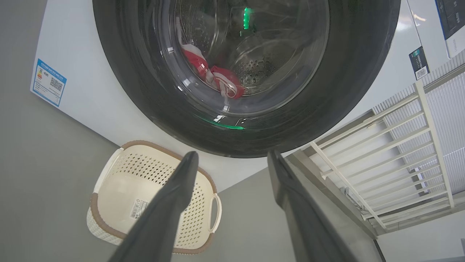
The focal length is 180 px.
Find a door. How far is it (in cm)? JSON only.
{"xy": [145, 94], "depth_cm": 35.5}
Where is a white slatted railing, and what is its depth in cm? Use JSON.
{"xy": [399, 145], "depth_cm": 118.8}
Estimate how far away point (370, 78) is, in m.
0.30
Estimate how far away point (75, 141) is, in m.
0.46
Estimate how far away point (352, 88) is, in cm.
31.6
